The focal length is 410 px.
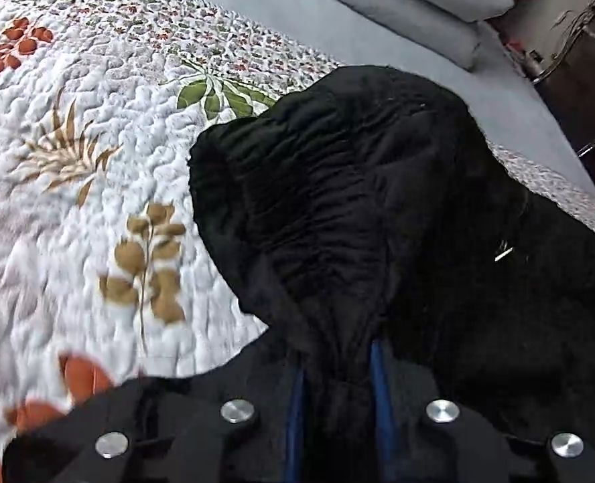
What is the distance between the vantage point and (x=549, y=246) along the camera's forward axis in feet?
0.786

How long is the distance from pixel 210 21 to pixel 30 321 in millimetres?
442

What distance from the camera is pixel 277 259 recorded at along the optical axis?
0.478 ft

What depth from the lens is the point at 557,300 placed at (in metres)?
0.231

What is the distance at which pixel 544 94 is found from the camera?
4.903 ft

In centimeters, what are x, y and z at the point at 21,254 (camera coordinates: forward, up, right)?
(20.5, -0.8, -16.7)

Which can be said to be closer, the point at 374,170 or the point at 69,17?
the point at 374,170

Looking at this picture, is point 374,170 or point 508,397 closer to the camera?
point 374,170

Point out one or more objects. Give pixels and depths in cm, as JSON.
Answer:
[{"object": "black pants", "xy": [370, 197], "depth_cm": 13.5}]

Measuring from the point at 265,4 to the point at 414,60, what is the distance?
13.63 inches

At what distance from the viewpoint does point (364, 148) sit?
0.463 feet

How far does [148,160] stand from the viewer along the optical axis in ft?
1.011

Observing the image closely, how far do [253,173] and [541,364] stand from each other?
0.183 metres

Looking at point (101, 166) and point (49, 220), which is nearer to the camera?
point (49, 220)

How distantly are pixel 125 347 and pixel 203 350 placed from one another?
4.5cm

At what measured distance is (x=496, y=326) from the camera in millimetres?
195

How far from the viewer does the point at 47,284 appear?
0.676 ft

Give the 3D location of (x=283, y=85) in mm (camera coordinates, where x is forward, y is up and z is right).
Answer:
(479, 192, -20)
